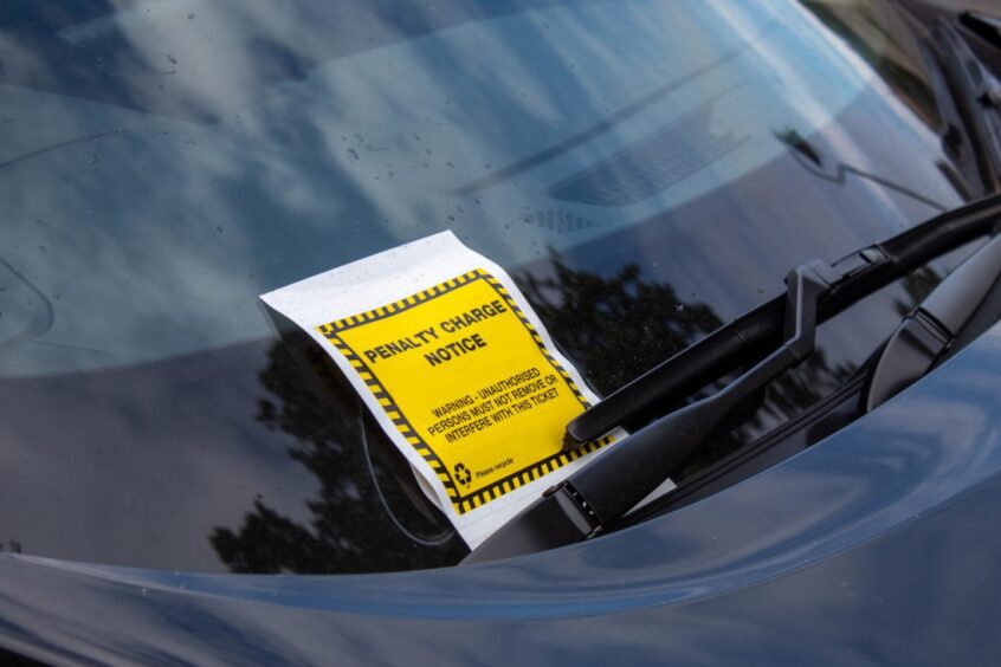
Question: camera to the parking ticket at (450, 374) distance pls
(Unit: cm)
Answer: 104.3

